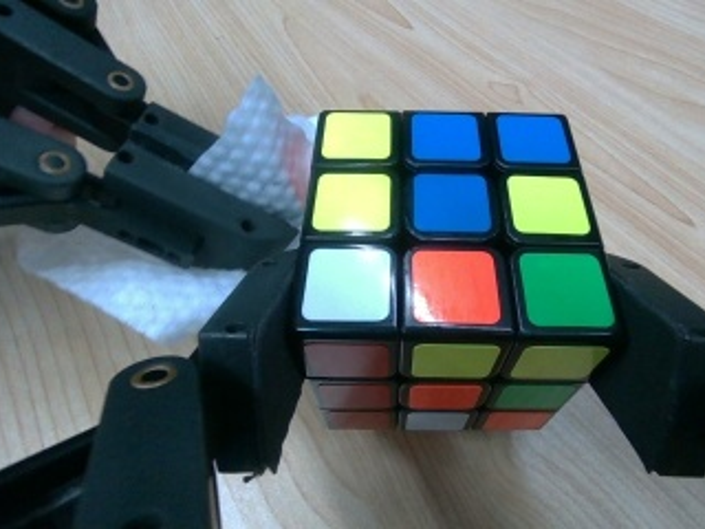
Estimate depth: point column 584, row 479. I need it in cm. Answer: 12.7
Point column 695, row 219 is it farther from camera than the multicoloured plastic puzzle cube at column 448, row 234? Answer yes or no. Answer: Yes.
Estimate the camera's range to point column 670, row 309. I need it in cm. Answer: 6.4
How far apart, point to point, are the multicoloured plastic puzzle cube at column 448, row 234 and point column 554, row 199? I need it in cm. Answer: 2.1
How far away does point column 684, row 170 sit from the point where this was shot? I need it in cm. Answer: 18.3
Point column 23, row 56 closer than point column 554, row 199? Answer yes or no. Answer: No.
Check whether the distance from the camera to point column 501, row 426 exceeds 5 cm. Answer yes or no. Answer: Yes.
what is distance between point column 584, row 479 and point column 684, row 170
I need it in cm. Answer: 13.4
